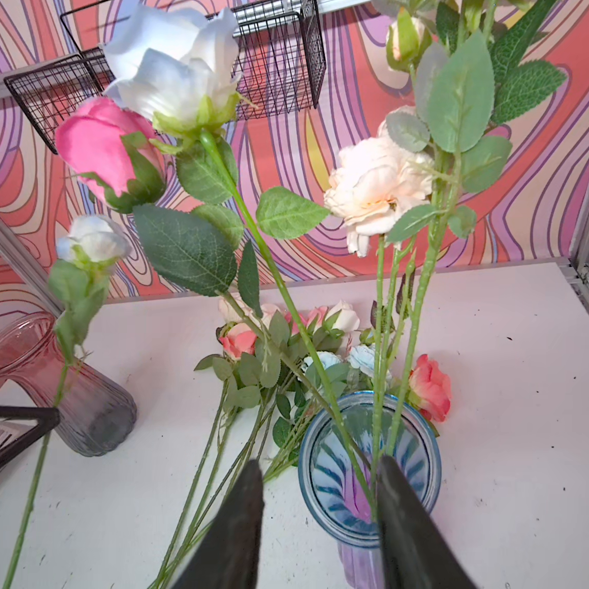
### How must the vase @ (101, 430) translate in the camera frame (left/right, up/down, forward/back) to arrive where the white flower @ (173, 52) is? (in meters) A rough figure will do.
Right: 0.25m / up: 0.32m / back: 0.35m.

### Looking at this image, is the white flower too wide for a gripper whose fingers open to 0.03m?
Yep.

